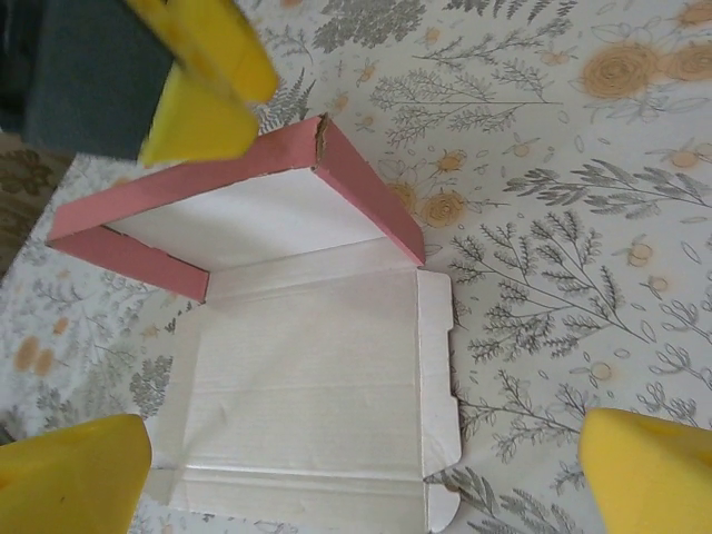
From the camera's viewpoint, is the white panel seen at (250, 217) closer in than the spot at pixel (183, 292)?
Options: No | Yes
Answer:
Yes
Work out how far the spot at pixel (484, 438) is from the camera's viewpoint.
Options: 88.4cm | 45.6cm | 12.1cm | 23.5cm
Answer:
23.5cm
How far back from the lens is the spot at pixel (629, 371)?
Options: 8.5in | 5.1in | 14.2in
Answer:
8.5in
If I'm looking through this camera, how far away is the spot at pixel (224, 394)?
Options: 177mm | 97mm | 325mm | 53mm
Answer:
325mm
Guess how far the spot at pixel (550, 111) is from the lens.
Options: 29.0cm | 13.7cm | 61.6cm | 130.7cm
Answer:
29.0cm
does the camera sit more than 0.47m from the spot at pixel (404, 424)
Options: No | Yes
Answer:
No
